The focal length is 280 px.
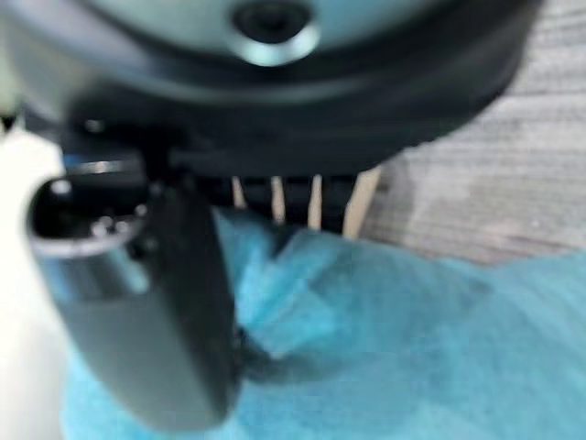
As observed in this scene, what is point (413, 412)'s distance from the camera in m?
0.12

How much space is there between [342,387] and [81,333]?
0.341ft

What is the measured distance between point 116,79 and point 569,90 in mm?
450

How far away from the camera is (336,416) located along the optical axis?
0.12m

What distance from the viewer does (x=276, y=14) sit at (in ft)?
0.14

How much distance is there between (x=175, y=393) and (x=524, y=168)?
0.40 m

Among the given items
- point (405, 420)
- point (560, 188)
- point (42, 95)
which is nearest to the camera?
point (42, 95)

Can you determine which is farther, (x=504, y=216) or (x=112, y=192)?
(x=504, y=216)

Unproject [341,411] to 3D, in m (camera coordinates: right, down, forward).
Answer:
(0.022, 0.079, 0.119)

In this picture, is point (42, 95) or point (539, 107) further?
point (539, 107)

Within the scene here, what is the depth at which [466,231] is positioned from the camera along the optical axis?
0.34m

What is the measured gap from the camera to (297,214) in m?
0.14

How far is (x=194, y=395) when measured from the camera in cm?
8.0

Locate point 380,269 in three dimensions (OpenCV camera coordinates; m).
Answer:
(0.044, 0.020, 0.135)

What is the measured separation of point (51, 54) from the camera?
4.2 centimetres

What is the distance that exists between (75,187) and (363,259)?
0.11 m

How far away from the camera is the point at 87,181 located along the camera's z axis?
61mm

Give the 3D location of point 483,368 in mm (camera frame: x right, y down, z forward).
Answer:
(95, 69, 135)

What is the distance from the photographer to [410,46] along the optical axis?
0.145ft

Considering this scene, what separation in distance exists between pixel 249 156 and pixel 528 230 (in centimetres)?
35.3

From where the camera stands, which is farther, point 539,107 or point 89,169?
point 539,107

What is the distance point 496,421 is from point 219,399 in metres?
0.13

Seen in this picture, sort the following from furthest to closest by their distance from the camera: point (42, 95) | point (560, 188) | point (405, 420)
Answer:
point (560, 188) > point (405, 420) > point (42, 95)
